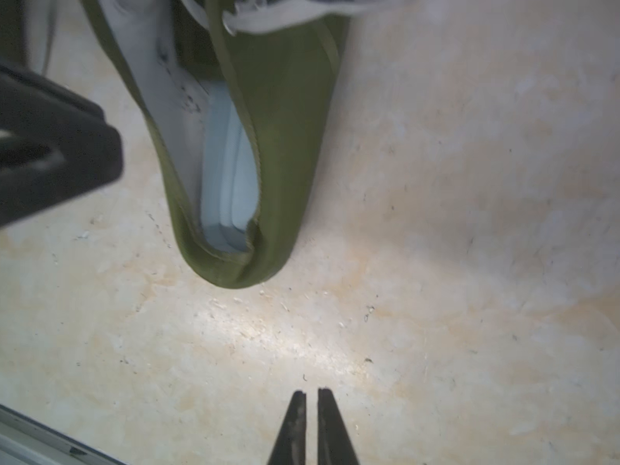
* **Distance (the pale blue insole located at (228,169), pixel (376,100)):** 11 cm
* **the pale blue insole located at (228,169) observed depth:** 17 cm
* **farther from lens, pixel (144,362) or pixel (445,260):** pixel (144,362)
* **depth at pixel (106,129):** 8 cm
* **distance camera to pixel (360,93):** 18 cm
* **pixel (376,100) camera distance:** 18 cm
* **estimated 3D distance, pixel (445,260) to pixel (353,339):** 8 cm
